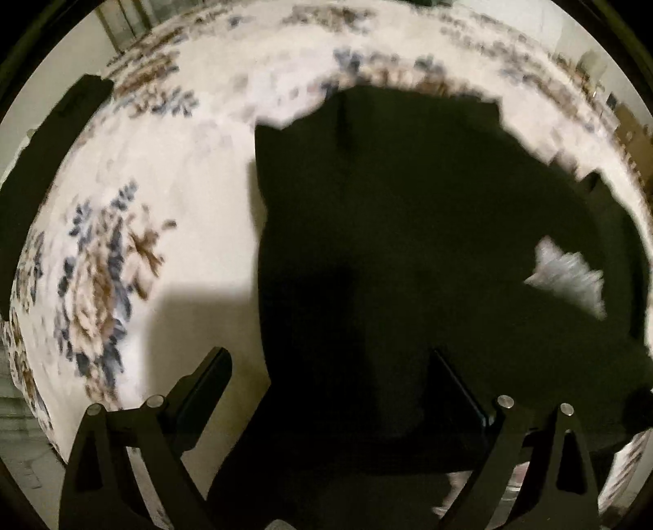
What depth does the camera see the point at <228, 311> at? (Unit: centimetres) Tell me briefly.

The estimated depth of the point at <228, 311> from the camera is 13.8 centimetres.

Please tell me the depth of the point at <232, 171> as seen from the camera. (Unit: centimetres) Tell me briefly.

The camera is separated from the point at <232, 171> by 16.4 centimetres.

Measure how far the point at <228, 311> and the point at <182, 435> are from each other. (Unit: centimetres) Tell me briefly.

From the point at <228, 311> to the point at <182, 435> it is 8.7 centimetres.

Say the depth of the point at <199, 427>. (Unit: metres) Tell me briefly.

The camera sees the point at <199, 427> at a depth of 0.071 metres.

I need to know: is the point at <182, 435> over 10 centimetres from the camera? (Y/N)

N.

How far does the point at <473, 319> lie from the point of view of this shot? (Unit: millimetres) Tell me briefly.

Relative to the camera, the point at <473, 319> sits at a depth of 121 millimetres.

